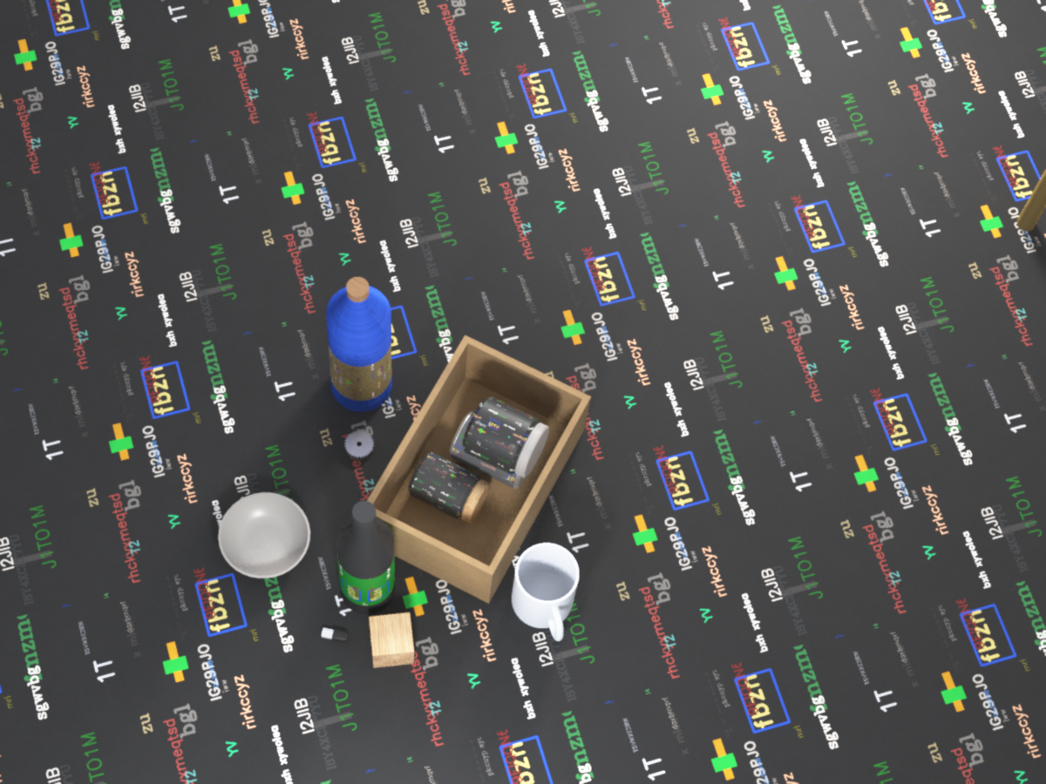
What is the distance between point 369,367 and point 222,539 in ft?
1.037

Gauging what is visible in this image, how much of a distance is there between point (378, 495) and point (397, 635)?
0.192 meters

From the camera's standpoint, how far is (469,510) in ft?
9.347

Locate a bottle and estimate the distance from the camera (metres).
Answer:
[359,346], 2.765 metres

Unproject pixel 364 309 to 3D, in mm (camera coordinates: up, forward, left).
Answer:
(110, 2724, 211)

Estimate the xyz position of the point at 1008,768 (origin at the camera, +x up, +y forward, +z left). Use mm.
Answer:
(-517, 2799, -666)

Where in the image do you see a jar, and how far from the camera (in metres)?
[505, 437], 2.786 metres

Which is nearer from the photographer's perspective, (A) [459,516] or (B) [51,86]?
(A) [459,516]

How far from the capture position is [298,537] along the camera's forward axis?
9.406 feet

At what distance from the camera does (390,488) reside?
2842 mm

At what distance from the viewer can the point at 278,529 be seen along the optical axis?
2.880 m

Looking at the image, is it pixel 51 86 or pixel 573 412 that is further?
pixel 51 86

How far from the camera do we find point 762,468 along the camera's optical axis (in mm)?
2964

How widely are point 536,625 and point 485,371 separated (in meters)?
0.375

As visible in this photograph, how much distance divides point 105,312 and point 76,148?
28.6 centimetres

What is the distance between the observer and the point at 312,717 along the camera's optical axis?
2.775m

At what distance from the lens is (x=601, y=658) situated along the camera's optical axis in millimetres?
2832

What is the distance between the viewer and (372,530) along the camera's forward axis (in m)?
2.611

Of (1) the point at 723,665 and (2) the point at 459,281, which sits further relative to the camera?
(2) the point at 459,281
